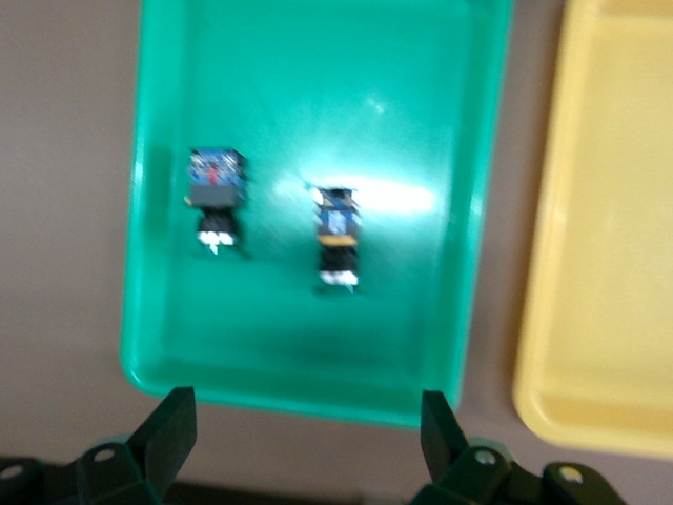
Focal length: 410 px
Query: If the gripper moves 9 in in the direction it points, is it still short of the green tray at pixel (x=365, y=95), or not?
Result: no
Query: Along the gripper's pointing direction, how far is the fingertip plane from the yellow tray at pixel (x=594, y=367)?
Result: 14.0 cm
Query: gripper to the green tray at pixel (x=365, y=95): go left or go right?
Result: right
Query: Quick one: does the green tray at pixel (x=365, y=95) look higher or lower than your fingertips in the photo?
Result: higher
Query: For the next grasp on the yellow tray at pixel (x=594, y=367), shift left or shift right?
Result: right
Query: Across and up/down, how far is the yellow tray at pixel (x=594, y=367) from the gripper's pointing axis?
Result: right by 20.9 cm, then down by 4.4 cm
